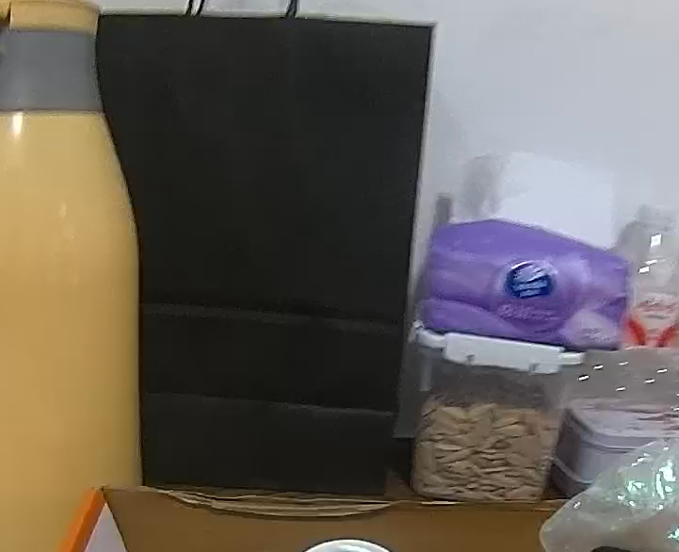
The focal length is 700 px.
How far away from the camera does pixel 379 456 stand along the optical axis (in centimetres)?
48.2

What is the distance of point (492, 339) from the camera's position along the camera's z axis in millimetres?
450

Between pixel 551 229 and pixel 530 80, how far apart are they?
0.492 feet

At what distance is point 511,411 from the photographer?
46.8cm

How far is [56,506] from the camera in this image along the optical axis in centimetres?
33.6

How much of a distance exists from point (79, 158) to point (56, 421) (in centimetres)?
13.5

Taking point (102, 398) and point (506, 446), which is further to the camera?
point (506, 446)

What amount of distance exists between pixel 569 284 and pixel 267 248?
7.80 inches

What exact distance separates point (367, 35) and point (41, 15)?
20.5 cm

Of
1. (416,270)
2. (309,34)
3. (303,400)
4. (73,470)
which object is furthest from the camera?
(416,270)

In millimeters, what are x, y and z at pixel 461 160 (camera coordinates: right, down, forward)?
(99, -97, 570)

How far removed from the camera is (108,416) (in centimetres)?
36.3

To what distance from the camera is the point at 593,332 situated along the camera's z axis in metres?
0.444

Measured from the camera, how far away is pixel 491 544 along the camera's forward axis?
342 millimetres

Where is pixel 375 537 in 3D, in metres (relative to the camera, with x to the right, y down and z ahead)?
(0.018, 0.131, 0.336)

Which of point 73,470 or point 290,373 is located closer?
point 73,470

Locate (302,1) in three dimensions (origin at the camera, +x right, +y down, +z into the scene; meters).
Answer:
(-0.030, -0.224, 0.541)

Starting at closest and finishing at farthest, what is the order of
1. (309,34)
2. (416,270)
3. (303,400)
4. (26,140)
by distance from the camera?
(26,140), (309,34), (303,400), (416,270)

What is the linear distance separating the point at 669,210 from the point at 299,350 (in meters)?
0.357

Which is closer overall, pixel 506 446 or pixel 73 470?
pixel 73 470

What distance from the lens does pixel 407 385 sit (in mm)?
517

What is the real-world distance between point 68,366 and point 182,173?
0.558 ft

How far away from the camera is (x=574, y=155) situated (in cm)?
57.4
